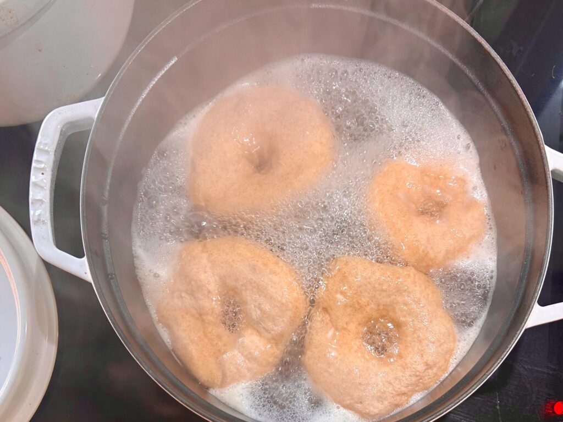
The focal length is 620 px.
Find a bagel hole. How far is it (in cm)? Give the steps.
Pixel: (381, 338)
Opposite edges: (371, 320), (393, 360)
Size in pixels = √((393 - 371)² + (360 - 320)²) = 46 px
Physical size ≈ 2.8 cm
Depth = focal length × physical size / size in pixels = 620 × 2.8 / 46 = 37.7 cm
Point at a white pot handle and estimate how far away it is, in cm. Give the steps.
Pixel: (48, 177)
Opposite edges: (48, 261), (61, 108)
Size in pixels = √((61 - 48)² + (261 - 108)²) = 154 px
Physical size ≈ 8.6 cm
Depth = focal length × physical size / size in pixels = 620 × 8.6 / 154 = 34.6 cm
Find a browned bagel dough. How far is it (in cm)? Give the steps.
Pixel: (376, 336)
Opposite edges: (360, 415), (391, 266)
Size in pixels = √((391 - 360)² + (415 - 266)²) = 152 px
Physical size ≈ 9.3 cm
Depth = focal length × physical size / size in pixels = 620 × 9.3 / 152 = 37.9 cm
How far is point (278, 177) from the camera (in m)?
0.399
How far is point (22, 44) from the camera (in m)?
0.338
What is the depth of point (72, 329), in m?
0.414
